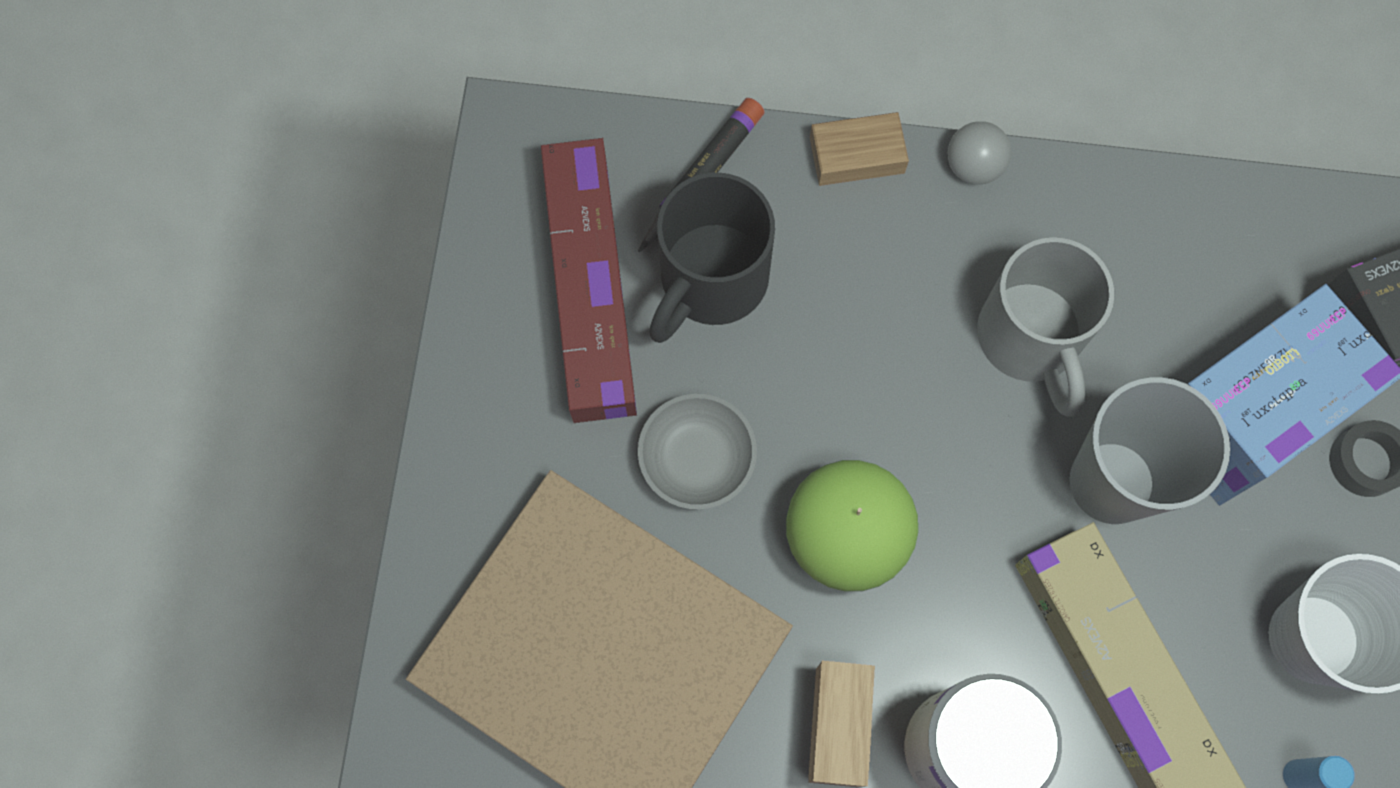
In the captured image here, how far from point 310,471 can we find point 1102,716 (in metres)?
1.02

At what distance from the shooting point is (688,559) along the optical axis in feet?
3.04

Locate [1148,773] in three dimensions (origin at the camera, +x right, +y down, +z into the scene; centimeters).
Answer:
(26.7, 22.6, 87.5)

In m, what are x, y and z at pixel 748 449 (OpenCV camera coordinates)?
(0.031, 0.036, 0.953)

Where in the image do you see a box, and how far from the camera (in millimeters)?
(599,648), 910 millimeters

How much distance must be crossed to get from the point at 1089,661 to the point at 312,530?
1005 mm

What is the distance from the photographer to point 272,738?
1.58 meters

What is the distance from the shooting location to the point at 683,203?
3.131ft

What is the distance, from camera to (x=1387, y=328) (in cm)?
90.7

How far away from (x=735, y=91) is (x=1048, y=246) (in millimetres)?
920

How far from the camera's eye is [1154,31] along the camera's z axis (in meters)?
1.81

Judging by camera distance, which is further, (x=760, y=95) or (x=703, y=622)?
(x=760, y=95)

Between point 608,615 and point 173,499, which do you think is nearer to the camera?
point 608,615

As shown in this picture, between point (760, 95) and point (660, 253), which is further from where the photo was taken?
point (760, 95)

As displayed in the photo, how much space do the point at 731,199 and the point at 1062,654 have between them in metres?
0.36

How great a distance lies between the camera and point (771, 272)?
3.291 ft

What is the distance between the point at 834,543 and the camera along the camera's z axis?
0.88m

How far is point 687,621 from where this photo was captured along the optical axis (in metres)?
0.92
